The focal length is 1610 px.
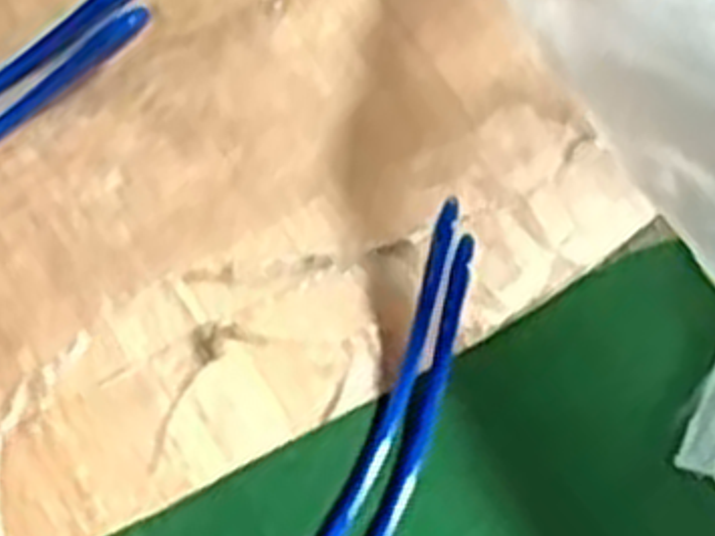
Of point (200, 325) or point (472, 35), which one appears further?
point (472, 35)

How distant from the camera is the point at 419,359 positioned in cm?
32.7

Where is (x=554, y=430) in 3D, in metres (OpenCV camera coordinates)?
(0.039, 0.033, 0.332)

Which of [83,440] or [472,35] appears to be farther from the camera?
[472,35]

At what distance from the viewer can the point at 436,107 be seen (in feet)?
1.175

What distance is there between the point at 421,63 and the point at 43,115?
8.4 cm

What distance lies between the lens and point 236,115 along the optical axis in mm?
352

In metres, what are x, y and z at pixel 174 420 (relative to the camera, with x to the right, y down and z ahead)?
(-0.037, 0.031, 0.322)

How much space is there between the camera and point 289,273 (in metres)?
0.339

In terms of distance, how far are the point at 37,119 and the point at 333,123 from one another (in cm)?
6.4

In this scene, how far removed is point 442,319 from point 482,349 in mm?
17

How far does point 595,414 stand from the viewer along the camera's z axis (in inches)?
13.16

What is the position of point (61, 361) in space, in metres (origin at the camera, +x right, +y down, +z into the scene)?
(-0.060, 0.019, 0.324)

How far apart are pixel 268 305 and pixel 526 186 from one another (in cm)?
6.2

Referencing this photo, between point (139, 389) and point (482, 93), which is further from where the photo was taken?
point (482, 93)

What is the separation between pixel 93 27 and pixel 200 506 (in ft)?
0.340

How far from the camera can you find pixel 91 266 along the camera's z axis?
0.333 meters

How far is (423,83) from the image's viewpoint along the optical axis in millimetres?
359

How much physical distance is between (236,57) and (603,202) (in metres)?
0.085

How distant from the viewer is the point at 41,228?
1.098ft

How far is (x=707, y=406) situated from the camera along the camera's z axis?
32.7 cm
